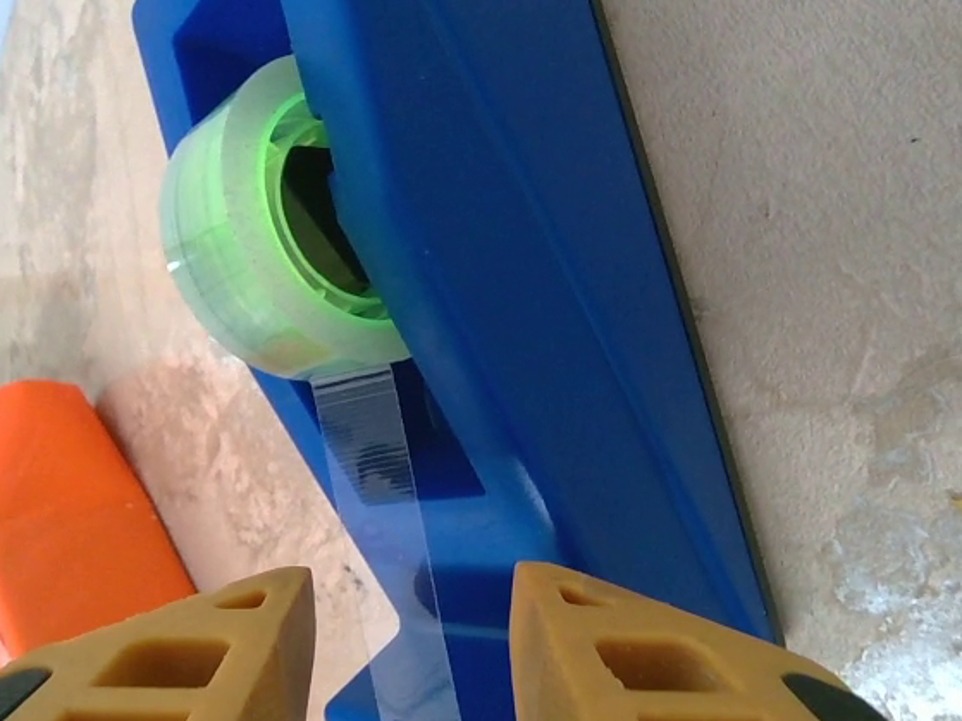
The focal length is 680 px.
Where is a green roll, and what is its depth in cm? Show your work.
Pixel: (262, 234)
Edges: (213, 111), (315, 382)
Size in the image = √((315 - 213)² + (382 - 111)²) = 290 px
Real size ≈ 4.1 cm
Depth = focal length · real size / size in the image = 680 · 4.1 / 290 = 9.6 cm
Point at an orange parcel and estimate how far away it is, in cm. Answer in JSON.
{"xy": [38, 492], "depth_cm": 28.2}
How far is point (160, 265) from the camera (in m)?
0.28
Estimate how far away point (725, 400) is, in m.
0.13
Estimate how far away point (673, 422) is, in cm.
11.2
